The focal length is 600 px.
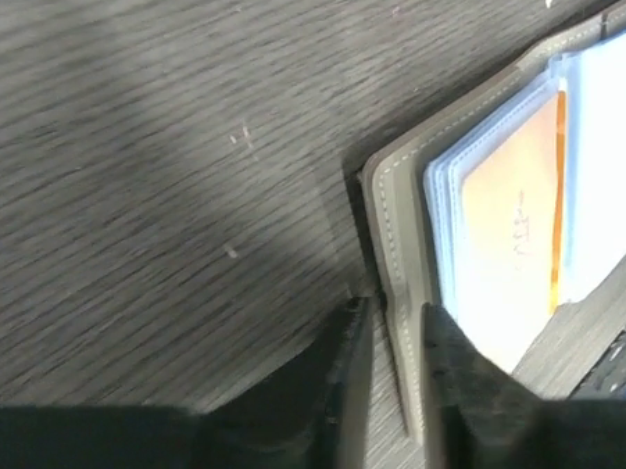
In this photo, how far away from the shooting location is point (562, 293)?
20.7 centimetres

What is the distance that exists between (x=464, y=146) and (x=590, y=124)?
0.067m

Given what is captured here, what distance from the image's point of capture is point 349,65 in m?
0.125

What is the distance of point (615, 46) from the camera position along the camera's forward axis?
0.171 m

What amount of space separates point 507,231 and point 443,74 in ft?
0.153

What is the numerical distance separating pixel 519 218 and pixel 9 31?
0.126 meters

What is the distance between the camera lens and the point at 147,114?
0.337ft

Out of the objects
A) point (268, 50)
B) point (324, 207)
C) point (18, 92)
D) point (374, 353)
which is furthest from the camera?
point (374, 353)

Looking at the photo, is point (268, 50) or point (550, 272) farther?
point (550, 272)

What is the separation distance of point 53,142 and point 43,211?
1.1cm

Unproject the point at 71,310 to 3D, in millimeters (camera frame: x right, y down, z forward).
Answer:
(-39, 13, 106)

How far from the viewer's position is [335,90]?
125 millimetres

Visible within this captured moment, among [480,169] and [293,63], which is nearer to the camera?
[293,63]

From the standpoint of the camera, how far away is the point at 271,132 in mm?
119

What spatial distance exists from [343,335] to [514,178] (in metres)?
0.069

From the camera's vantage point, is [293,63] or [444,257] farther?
[444,257]

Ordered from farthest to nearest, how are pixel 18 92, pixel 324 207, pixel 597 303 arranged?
pixel 597 303, pixel 324 207, pixel 18 92

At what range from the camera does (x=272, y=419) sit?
0.078 m

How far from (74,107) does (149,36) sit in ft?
0.052

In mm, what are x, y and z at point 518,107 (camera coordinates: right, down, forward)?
(53, -33, 149)

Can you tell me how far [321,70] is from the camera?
12.1cm

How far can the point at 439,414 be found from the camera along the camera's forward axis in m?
0.080

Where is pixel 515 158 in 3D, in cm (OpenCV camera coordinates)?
(5.3, -2.0, 15.2)
